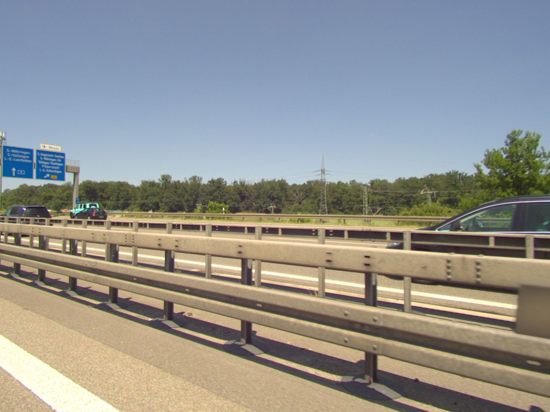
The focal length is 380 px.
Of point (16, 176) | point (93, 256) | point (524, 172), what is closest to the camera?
point (93, 256)

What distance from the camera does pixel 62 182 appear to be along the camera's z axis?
54.4 m

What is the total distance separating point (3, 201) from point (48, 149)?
33.1 ft

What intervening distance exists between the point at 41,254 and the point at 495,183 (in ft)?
91.1

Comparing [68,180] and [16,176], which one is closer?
[16,176]

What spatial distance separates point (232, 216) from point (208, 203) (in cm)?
1023

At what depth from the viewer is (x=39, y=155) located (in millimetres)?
51923

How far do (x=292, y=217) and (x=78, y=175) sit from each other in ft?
135

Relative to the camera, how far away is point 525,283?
2471 mm

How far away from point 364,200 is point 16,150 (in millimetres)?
51156

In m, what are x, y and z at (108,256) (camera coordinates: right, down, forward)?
(-5.53, 1.62, 12.23)

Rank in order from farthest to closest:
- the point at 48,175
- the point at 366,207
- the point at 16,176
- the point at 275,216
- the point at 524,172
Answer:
the point at 366,207 > the point at 48,175 > the point at 16,176 > the point at 275,216 > the point at 524,172

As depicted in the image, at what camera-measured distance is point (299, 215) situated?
121 ft

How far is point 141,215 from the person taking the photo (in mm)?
43952

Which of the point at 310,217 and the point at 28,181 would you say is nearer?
the point at 310,217

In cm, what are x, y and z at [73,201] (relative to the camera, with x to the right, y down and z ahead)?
(-3117, -61, 5646)

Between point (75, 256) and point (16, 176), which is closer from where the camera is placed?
point (75, 256)

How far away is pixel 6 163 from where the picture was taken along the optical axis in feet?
159

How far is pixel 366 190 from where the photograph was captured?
61402mm

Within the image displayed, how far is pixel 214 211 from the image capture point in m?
43.7

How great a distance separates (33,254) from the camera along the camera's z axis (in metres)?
12.5

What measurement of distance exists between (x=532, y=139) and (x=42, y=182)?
56.3m

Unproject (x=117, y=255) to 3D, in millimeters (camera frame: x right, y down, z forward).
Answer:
(-5297, 1613, 12413)
